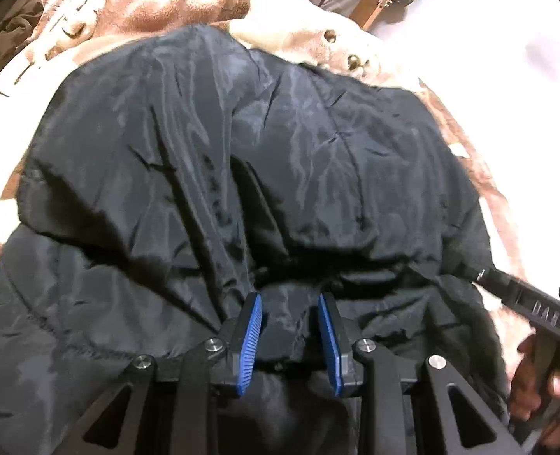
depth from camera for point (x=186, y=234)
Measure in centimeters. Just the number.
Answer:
9.9
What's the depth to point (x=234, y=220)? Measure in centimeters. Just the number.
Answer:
10.4
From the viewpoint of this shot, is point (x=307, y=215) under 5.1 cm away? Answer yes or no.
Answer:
No
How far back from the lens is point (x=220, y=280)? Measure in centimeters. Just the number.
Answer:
10.0
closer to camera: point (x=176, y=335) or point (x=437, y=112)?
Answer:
point (x=176, y=335)
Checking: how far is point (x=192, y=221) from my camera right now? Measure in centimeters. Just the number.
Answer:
9.7
